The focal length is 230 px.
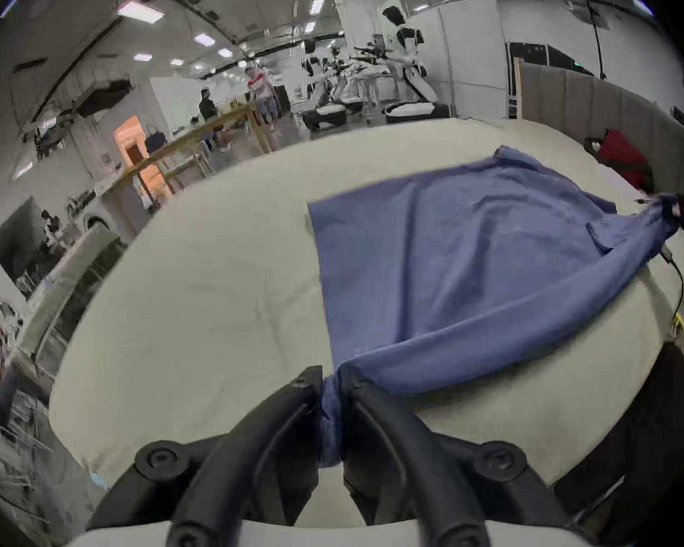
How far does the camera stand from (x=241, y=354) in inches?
9.51

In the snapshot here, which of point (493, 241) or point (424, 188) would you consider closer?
point (493, 241)

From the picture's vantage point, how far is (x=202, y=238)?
0.481m

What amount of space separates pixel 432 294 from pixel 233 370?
0.244 metres

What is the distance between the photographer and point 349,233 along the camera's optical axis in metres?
0.346

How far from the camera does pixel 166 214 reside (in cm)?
75.4

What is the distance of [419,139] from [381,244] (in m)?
0.581

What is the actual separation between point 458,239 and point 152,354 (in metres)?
0.495

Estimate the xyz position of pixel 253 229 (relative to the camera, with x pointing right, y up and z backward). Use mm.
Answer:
(-181, 90, -440)

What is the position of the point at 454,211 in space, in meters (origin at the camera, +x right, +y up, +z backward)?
(0.182, 0.098, -0.331)

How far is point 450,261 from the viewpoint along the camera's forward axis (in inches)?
10.59

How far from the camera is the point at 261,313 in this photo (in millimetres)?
281

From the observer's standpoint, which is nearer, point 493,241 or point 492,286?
point 492,286

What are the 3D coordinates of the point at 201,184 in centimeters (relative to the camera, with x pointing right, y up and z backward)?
(-66.0, 41.9, -88.6)

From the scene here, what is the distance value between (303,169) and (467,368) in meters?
0.658

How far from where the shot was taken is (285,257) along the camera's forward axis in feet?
1.152

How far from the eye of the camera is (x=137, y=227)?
1.741 metres

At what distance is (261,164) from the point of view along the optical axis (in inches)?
32.29

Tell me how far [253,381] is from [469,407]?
21.5 centimetres

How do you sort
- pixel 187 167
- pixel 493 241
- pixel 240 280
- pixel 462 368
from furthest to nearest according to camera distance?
pixel 187 167
pixel 240 280
pixel 493 241
pixel 462 368

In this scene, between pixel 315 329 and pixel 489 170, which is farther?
pixel 489 170

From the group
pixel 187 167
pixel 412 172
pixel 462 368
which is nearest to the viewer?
pixel 462 368

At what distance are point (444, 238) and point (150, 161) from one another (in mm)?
2099
